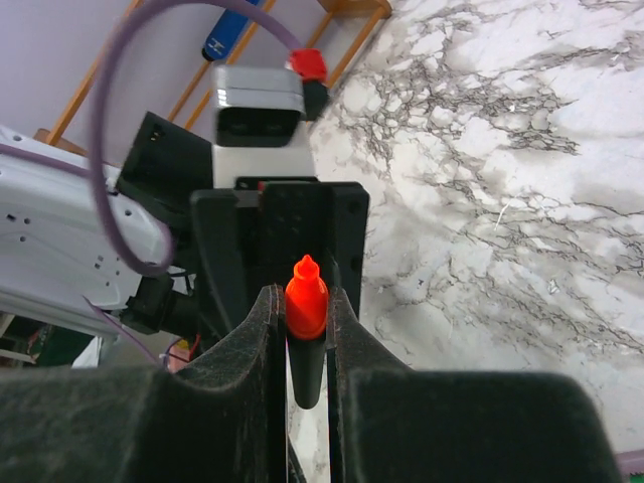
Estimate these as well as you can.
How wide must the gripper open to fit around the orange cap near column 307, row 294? roughly 1.4 centimetres
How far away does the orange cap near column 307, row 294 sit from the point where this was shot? It's roughly 12.5 centimetres from the lens.
